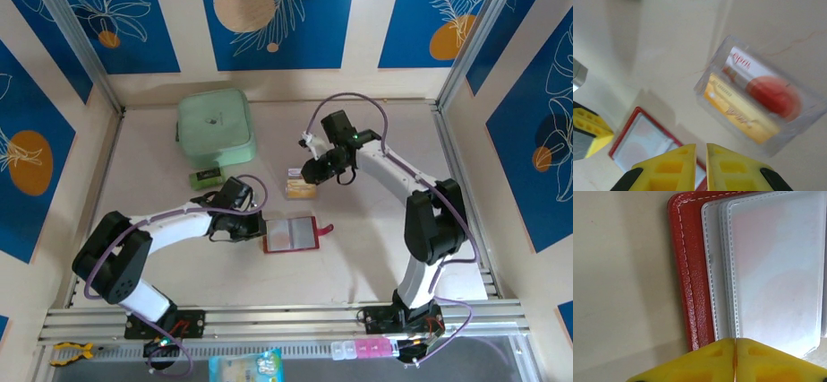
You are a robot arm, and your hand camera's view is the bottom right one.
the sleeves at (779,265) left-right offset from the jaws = 0.8 in to the right.
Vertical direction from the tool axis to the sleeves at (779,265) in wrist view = Up.
